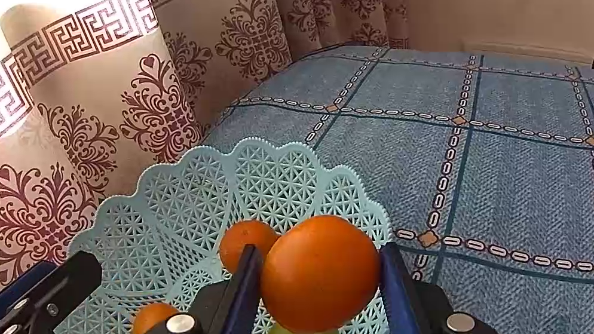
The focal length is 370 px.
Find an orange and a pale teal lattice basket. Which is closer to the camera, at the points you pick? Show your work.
Orange: at (322, 270), depth ≈ 10.2 cm
Pale teal lattice basket: at (156, 238), depth ≈ 24.7 cm
Comparison: 10.2 < 24.7
Answer: orange
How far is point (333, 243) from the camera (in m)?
0.106
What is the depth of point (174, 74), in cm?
34.5
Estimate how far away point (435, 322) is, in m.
0.074
